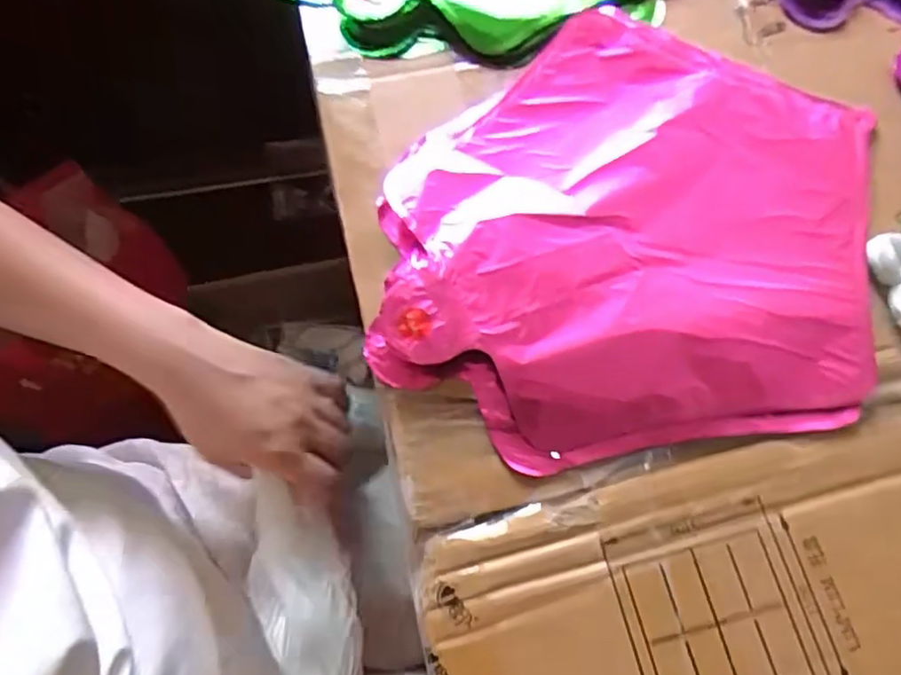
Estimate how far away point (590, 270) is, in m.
0.317
